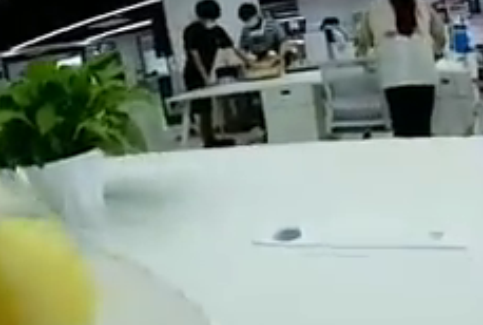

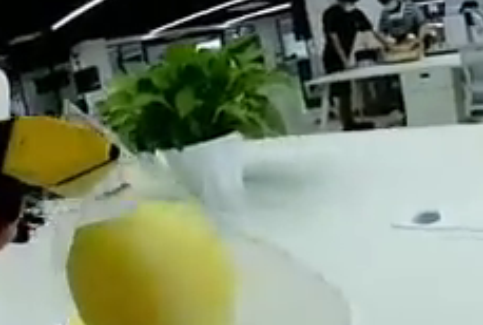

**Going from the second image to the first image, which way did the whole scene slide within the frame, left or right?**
left

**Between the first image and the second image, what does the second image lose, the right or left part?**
right

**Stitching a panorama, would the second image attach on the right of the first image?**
no

